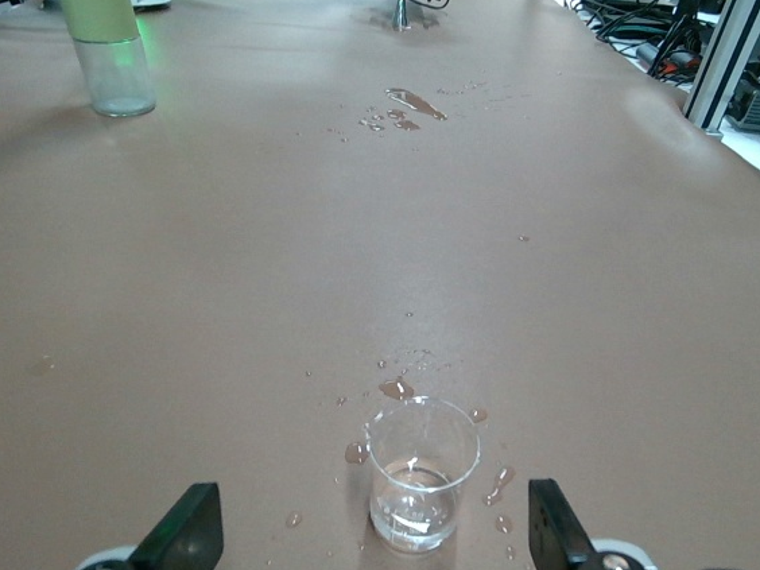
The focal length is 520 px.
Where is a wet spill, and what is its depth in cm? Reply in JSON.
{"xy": [415, 103], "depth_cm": 74.0}
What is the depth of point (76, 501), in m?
0.259
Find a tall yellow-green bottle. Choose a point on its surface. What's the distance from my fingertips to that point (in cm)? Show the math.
Where the fingertips would meet: pixel (376, 487), depth ≈ 16.4 cm
Tall yellow-green bottle: pixel (103, 41), depth ≈ 57.5 cm
Ahead = object depth − fingertip depth = 57.5 − 16.4 = 41.1 cm
Right of the fingertips ≈ -33.3 cm
Down from the fingertips ≈ -34.5 cm
Straight-line distance = √(ahead² + right² + down²) = √(41.1² + (-33.3)² + (-34.5)²) = 63.2 cm
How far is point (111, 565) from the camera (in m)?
0.106
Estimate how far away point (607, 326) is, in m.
0.392
